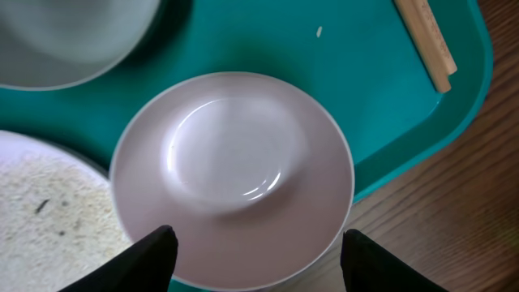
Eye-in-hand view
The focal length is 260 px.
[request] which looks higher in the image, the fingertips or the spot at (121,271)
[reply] the fingertips
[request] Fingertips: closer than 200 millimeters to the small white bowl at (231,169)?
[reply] yes
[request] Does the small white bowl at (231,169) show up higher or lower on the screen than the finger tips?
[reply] higher
